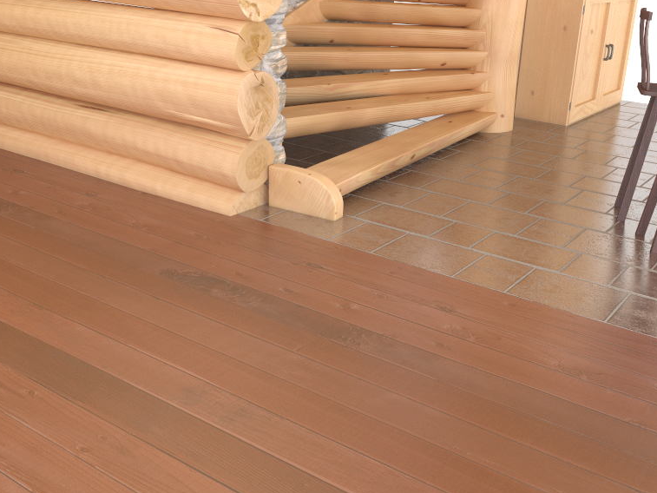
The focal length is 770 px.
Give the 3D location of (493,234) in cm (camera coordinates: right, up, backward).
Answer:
(101, 7, -465)

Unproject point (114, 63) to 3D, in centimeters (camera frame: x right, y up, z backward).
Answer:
(-141, 121, -514)

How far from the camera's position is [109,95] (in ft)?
17.2

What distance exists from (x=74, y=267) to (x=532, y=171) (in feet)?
11.8

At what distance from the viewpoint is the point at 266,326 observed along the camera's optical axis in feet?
11.4

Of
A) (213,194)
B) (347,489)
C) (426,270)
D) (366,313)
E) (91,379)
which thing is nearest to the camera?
(347,489)

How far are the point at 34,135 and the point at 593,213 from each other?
416 centimetres

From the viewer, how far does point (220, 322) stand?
138 inches

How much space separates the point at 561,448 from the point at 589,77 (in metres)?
6.15

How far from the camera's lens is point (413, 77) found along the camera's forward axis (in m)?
6.59

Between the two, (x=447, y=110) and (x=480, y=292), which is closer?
(x=480, y=292)

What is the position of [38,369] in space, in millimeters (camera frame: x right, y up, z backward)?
(-1139, -483, -3087)

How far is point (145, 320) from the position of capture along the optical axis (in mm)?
3494

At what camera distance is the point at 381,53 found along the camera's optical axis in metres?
6.62

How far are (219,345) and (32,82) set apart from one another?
3379 mm

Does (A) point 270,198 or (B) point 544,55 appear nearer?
(A) point 270,198

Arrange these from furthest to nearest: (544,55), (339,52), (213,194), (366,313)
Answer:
(544,55) → (339,52) → (213,194) → (366,313)

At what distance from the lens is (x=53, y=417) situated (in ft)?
9.14

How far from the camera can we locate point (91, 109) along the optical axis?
5560 millimetres

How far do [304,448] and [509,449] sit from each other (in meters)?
0.71

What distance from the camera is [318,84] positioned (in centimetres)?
609

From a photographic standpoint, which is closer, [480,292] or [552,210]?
[480,292]

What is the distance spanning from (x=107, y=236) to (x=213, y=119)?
950 millimetres
